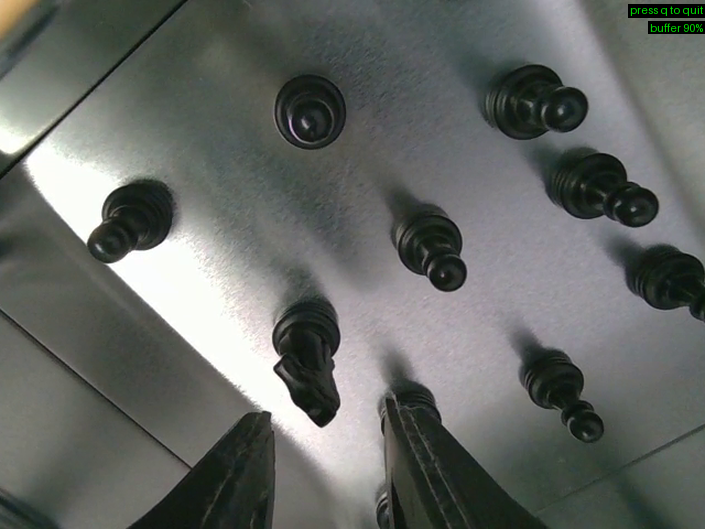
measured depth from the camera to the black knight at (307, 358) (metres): 0.110
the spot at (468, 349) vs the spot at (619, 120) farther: spot at (468, 349)
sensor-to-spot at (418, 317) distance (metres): 0.130
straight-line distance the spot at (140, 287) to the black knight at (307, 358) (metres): 0.048
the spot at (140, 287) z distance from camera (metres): 0.119
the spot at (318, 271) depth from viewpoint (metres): 0.122
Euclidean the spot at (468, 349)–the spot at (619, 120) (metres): 0.069
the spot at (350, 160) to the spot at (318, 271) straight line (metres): 0.029
